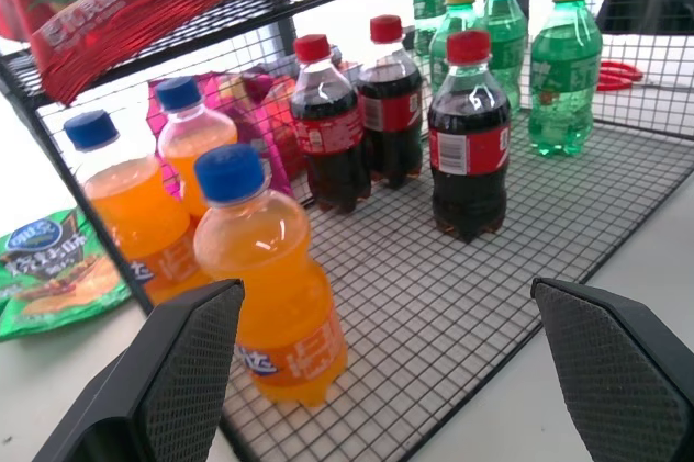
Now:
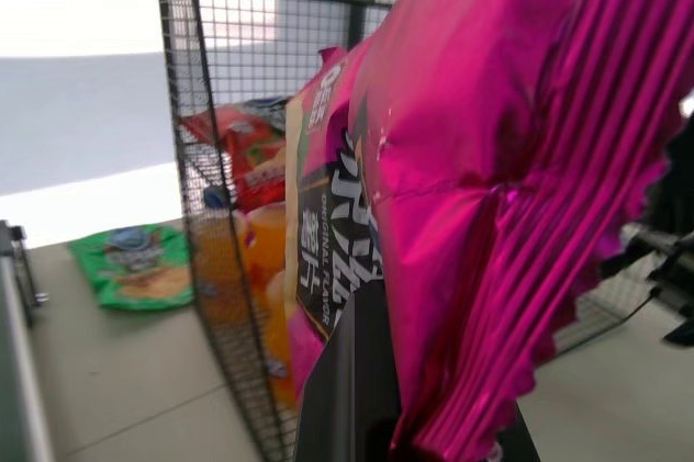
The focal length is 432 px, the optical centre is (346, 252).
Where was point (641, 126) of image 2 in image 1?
moved
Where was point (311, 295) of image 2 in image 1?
moved
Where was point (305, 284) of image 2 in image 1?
moved
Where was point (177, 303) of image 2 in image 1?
[113, 301]
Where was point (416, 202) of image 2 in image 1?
moved
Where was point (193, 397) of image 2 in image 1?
hidden
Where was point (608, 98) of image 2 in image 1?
moved
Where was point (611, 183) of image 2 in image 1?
moved
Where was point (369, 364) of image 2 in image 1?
moved
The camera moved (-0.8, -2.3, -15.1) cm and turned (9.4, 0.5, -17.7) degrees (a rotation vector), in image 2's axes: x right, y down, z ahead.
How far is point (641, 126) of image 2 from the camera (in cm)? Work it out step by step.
Same point in image 1: it moved, so can't triangulate
Depth by eye ≈ 4.9 cm
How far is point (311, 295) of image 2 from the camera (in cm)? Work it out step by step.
Same point in image 1: it moved, so can't triangulate
Depth by eye ≈ 13.2 cm
